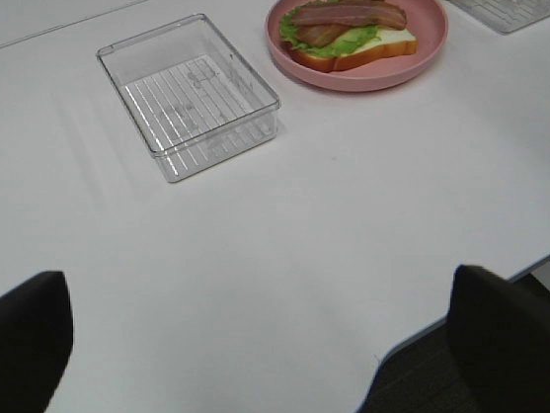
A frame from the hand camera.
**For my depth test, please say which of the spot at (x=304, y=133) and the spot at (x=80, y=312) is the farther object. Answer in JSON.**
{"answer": "spot at (x=304, y=133)"}

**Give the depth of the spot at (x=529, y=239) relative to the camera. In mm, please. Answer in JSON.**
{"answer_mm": 412}

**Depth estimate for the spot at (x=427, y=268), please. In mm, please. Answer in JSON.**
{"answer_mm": 400}

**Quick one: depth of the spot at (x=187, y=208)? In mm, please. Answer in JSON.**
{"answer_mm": 448}

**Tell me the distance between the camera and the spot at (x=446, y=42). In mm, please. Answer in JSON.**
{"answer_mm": 576}

